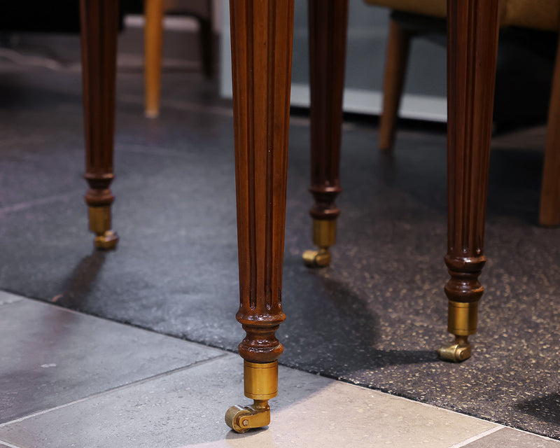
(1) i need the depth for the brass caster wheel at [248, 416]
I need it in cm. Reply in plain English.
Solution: The distance from the camera to the brass caster wheel at [248, 416] is 100.8 cm.
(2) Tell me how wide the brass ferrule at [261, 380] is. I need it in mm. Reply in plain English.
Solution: To fit around the brass ferrule at [261, 380], the fingers should spread 27 mm.
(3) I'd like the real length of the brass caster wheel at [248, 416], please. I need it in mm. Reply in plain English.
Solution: The estimate for the length of the brass caster wheel at [248, 416] is 38 mm.
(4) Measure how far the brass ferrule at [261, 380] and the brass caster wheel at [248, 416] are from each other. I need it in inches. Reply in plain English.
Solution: The direct distance between the brass ferrule at [261, 380] and the brass caster wheel at [248, 416] works out to 1.3 in.
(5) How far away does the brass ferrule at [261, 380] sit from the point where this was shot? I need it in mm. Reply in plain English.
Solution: Measured from the camera, the brass ferrule at [261, 380] is 1005 mm away.
